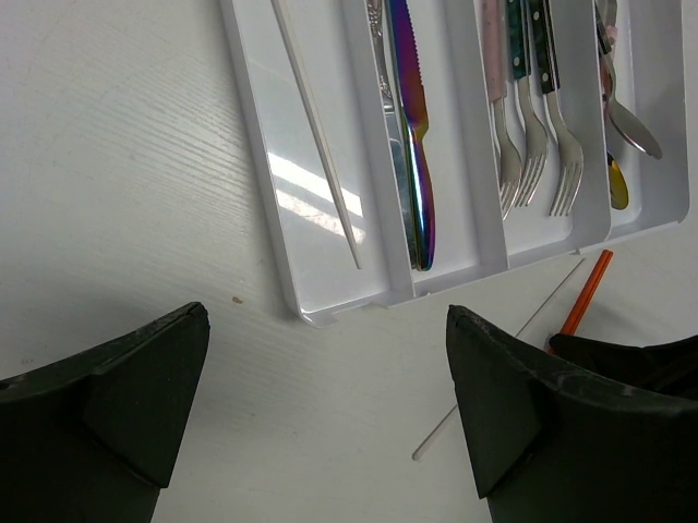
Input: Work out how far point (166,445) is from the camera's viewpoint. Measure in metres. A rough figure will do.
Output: approximately 0.12 m
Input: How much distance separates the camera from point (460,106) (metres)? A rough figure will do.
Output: approximately 0.32 m
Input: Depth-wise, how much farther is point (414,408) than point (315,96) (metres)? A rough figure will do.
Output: approximately 0.05 m
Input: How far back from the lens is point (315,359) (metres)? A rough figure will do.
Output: approximately 0.30 m
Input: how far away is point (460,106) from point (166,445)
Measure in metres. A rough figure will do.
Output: approximately 0.30 m
